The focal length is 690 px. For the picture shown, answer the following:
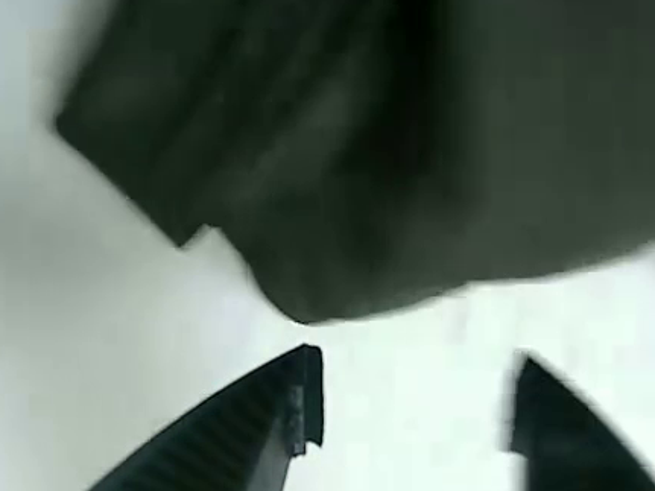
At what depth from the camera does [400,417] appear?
225 mm

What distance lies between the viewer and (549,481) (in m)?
0.094

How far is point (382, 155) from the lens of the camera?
167mm

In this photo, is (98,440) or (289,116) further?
(98,440)

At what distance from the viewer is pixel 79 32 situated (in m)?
0.184

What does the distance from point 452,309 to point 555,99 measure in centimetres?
8.1

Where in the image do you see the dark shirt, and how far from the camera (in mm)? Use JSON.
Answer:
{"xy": [467, 107], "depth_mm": 149}

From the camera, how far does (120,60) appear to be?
17.8cm

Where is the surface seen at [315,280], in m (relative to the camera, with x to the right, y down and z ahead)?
(-0.003, 0.010, 0.191)

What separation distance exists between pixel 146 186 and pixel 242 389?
8.8 cm

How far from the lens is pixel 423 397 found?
222 millimetres

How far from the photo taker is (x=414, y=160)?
16.1cm

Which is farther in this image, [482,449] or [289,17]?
[482,449]

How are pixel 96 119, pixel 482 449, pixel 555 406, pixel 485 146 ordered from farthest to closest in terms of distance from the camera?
pixel 482 449, pixel 96 119, pixel 485 146, pixel 555 406

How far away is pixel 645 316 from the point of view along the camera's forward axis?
0.680 ft

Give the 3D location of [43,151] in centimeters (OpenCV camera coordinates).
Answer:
(-8.0, -2.6, 19.6)

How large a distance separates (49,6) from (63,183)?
0.156 feet

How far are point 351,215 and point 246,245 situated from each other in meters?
0.036
